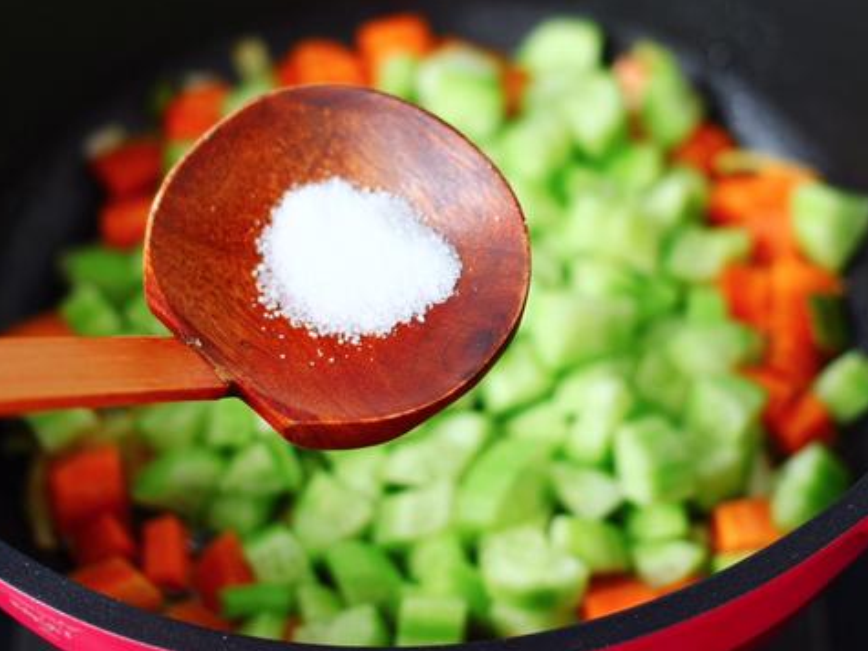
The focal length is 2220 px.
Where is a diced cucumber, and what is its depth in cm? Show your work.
Position in the image: (530, 571)
Edges: (481, 549), (582, 593)
Span in the image = sqrt((582 - 481)^2 + (593 - 549)^2) = 110 px
Real span ≈ 1.9 cm
Distance = focal length * real span / span in the image = 2220 * 1.9 / 110 = 38.3 cm
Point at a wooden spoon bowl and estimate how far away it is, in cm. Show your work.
Position in the image: (291, 353)
Edges: (159, 192), (514, 328)
Span in the image = sqrt((514 - 159)^2 + (328 - 192)^2) = 380 px
Real span ≈ 6.0 cm
Distance = focal length * real span / span in the image = 2220 * 6.0 / 380 = 35.1 cm
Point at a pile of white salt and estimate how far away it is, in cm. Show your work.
Position in the image: (351, 260)
Edges: (258, 249), (459, 275)
Span in the image = sqrt((459 - 258)^2 + (275 - 249)^2) = 203 px
Real span ≈ 3.2 cm
Distance = focal length * real span / span in the image = 2220 * 3.2 / 203 = 35.0 cm
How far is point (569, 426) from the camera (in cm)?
40.9
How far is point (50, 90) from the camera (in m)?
0.448
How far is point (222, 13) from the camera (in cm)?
46.5
